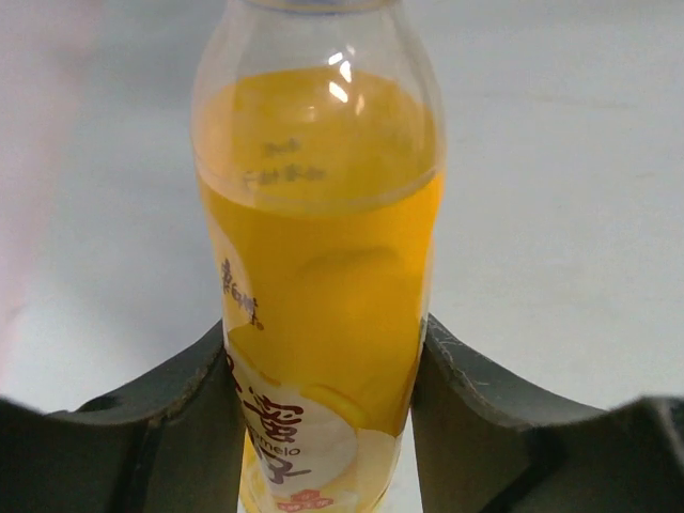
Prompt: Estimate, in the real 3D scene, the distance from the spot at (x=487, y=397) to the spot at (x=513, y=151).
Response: 240 millimeters

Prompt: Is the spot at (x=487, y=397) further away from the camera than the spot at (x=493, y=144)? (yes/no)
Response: No

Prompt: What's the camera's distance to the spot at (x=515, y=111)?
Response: Roughly 284 millimeters.

